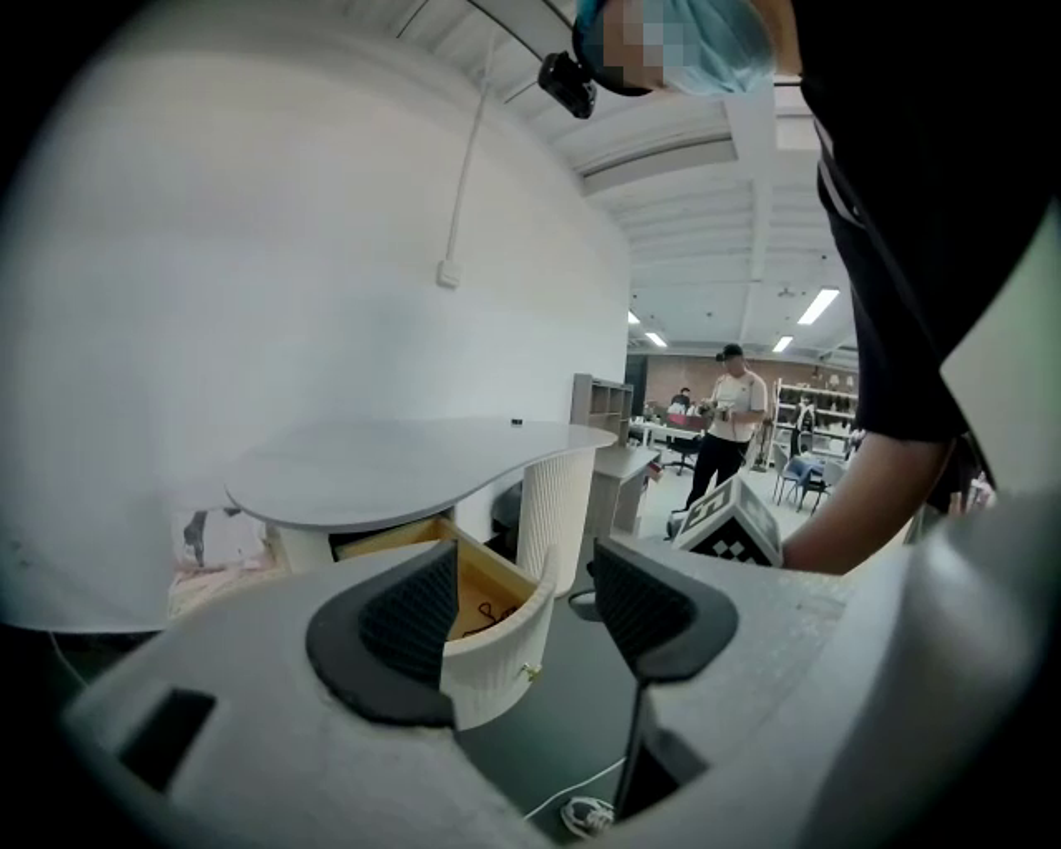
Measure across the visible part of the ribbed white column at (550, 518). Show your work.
Real span ≈ 26.4 cm
Edges: (520, 515), (584, 523)
Span in pixels = √((584 − 520)² + (523 − 515)²) = 64 px
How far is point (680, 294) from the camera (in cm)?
324.0
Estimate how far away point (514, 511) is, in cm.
118.4
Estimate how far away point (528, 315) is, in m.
1.250
